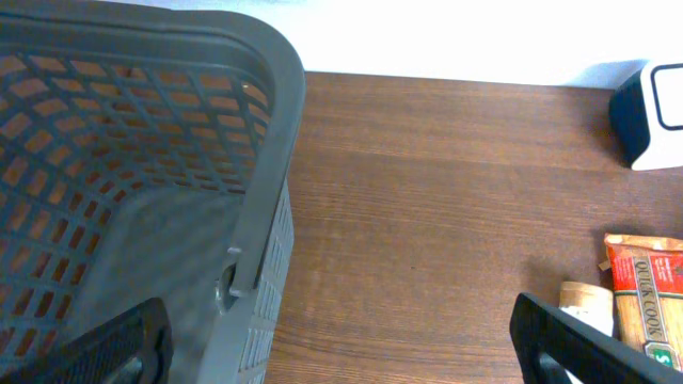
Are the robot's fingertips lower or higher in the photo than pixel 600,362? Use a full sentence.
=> In the photo, the robot's fingertips appear higher than pixel 600,362.
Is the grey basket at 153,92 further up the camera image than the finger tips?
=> Yes.
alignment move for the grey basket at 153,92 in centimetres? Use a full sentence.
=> Before approaching the grey basket at 153,92, the arm must first move 16.6 centimeters left and 1.9 centimeters up.
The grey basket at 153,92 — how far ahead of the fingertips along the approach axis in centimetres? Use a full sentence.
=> The along-axis distance from the fingertips to the grey basket at 153,92 works out to 23.8 centimeters.
